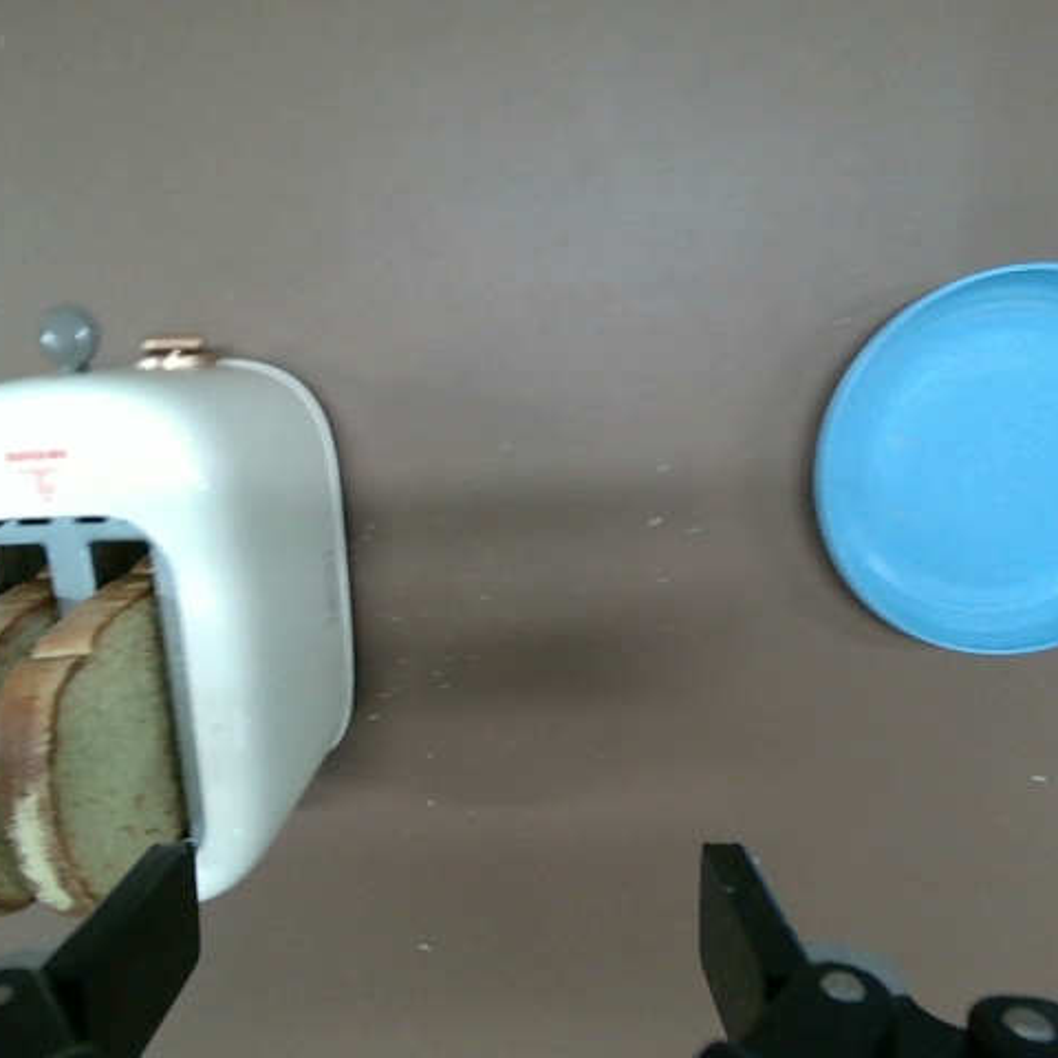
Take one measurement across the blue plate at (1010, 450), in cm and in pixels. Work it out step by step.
Physical size ≈ 19.8 cm
Opposite edges: (1008, 267), (1008, 651)
Apparent size = 651 − 267 = 384 px
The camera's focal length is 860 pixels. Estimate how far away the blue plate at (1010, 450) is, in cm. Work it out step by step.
Depth = focal length × physical size ÷ apparent size = 860 × 19.8 ÷ 384 = 44.3 cm
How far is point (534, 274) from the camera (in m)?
0.445
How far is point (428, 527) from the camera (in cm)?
47.7
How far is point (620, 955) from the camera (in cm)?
52.7
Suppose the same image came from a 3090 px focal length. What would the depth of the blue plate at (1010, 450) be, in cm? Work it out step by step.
Depth = focal length × physical size ÷ apparent size = 3090 × 19.8 ÷ 384 = 159.3 cm
